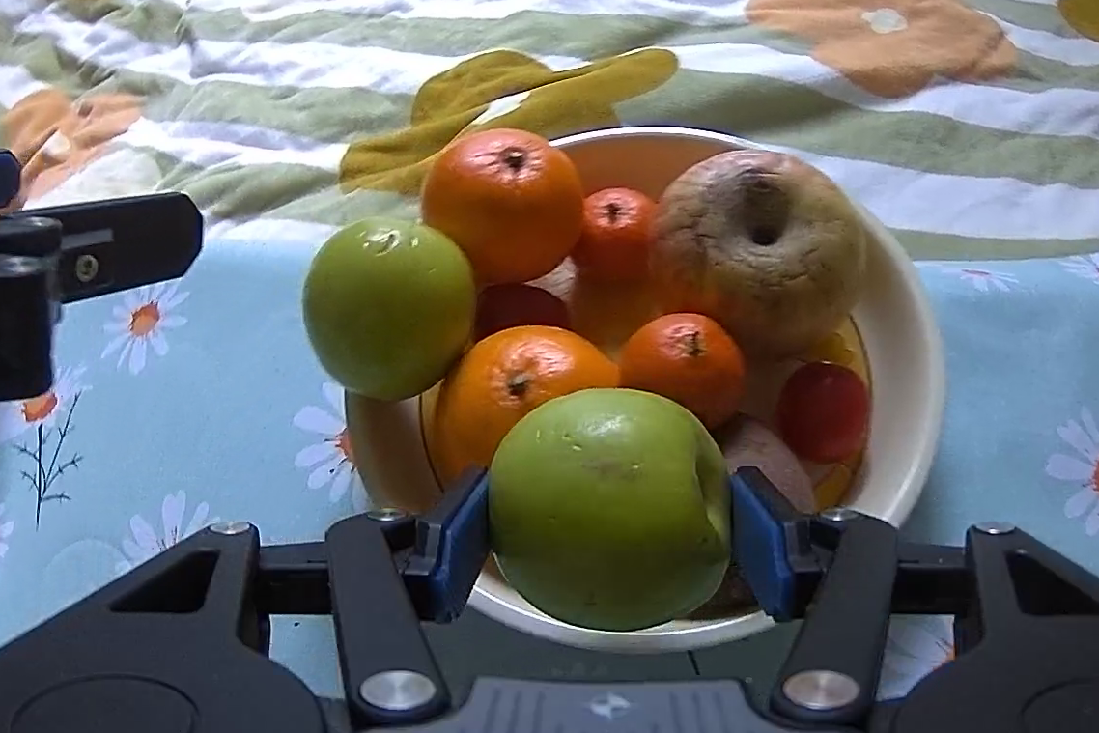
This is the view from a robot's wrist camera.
<question>distance from camera to the small red fruit @ <826, 403>? Report lengths in cm.</question>
<answer>22.0 centimetres</answer>
<question>I'd like to know the width of the wrinkled brown apple @ <755, 238>. Report lengths in cm.</question>
<answer>7.0 centimetres</answer>
<question>How far is the orange @ <498, 189> from me, looking through this camera? Report lengths in cm.</question>
<answer>23.2 centimetres</answer>
